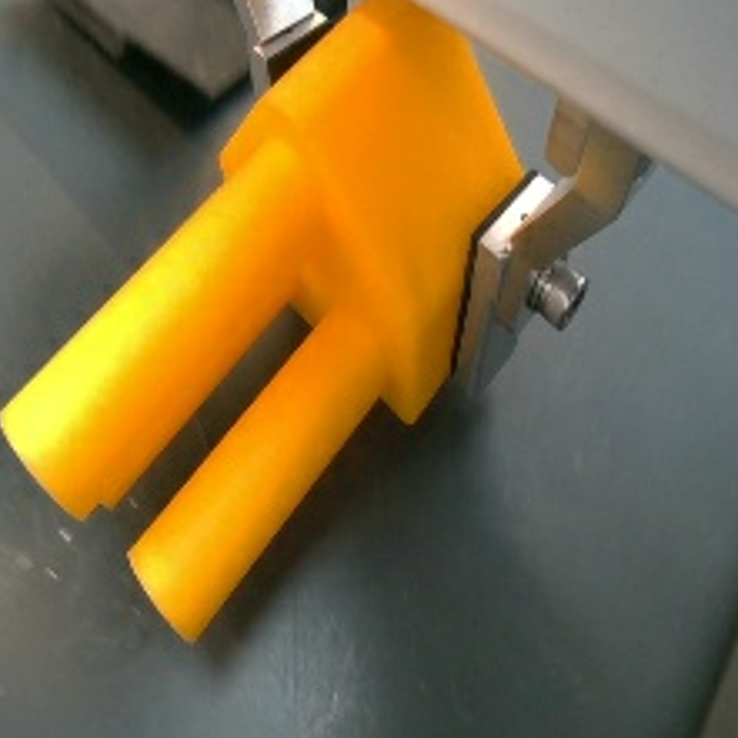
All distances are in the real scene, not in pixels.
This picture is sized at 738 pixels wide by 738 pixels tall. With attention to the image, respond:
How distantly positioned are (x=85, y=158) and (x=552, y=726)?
205 millimetres

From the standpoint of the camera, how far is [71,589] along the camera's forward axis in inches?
5.00

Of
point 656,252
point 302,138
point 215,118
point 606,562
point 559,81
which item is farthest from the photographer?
point 215,118

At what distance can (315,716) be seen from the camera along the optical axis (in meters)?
0.12

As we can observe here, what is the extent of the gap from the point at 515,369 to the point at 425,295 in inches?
2.00

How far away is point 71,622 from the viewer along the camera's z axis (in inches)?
4.87

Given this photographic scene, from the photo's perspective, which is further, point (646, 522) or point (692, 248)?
point (692, 248)

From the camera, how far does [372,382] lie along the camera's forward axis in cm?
12.5

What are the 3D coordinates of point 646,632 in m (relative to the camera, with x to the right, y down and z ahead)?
(0.065, 0.047, 0.123)

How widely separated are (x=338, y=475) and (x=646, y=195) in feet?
0.44

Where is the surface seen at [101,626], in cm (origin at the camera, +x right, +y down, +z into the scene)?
(-6.4, 4.6, 12.3)

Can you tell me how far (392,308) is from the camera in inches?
4.24

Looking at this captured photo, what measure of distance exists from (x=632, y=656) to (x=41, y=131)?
0.24m

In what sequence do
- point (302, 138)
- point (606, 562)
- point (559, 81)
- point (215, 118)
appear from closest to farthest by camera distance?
point (559, 81) → point (302, 138) → point (606, 562) → point (215, 118)

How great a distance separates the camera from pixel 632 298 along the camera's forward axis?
16.5cm

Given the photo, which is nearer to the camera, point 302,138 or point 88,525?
point 302,138

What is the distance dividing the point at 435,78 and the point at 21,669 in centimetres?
14.0

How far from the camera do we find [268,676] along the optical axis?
4.69 inches

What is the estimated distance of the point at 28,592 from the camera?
0.13 metres

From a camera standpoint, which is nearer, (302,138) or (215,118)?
(302,138)

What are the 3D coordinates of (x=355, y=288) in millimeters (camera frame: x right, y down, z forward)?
(-3, -13, 111)

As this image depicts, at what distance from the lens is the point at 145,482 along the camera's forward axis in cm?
13.9

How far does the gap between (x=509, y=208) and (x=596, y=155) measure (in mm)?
26
